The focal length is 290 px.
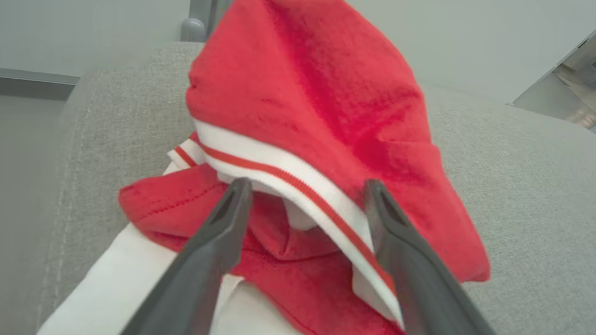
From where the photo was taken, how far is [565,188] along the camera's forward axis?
1.090 ft

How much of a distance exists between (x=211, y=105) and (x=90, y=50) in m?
0.515

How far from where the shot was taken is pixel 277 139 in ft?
0.370

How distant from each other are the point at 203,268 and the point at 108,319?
0.085 meters

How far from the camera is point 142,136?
0.179 metres

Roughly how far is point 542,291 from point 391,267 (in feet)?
0.677

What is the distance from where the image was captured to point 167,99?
0.661 feet

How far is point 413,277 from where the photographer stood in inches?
2.82

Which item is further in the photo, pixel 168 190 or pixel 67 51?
pixel 67 51

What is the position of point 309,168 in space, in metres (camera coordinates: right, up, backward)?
(0.005, -0.001, -0.113)

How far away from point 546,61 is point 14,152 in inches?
51.74

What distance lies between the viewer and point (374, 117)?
135 mm

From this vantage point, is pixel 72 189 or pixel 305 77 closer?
pixel 305 77

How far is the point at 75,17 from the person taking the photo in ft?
1.414

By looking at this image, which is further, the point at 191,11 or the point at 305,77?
the point at 191,11

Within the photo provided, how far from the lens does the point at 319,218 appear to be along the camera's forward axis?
0.108m

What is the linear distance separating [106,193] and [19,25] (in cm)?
48.1

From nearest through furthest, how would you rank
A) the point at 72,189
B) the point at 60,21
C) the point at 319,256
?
the point at 319,256
the point at 72,189
the point at 60,21

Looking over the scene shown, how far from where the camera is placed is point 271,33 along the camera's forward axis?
0.432 feet

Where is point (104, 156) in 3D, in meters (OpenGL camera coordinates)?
(-0.117, 0.006, -0.170)

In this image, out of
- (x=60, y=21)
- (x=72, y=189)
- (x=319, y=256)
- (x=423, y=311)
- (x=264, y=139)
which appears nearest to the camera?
(x=423, y=311)

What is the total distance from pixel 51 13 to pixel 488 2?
0.834 metres

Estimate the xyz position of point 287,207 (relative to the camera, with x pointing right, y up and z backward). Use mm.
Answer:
(-5, -18, -128)
